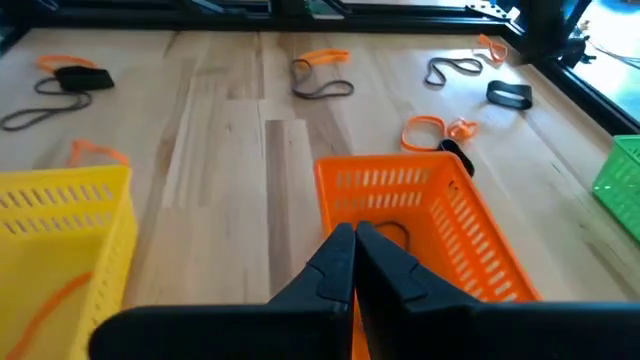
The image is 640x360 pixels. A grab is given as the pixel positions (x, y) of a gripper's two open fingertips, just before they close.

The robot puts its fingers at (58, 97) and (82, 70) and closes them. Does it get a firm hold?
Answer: Yes

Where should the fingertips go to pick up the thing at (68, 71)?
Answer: [[53, 83], [119, 83]]

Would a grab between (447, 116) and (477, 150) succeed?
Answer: Yes

